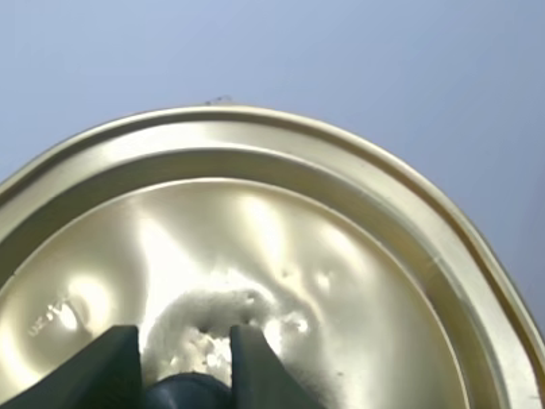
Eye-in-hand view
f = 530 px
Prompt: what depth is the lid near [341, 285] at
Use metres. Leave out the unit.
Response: 0.148

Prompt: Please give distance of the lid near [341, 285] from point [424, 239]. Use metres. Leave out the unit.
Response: 0.025

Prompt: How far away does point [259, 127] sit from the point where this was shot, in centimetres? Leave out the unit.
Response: 15.1

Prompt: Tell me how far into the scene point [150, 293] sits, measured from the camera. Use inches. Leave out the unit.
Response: 5.8

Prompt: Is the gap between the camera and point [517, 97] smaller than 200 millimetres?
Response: No.

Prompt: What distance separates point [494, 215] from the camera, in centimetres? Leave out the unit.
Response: 43.5

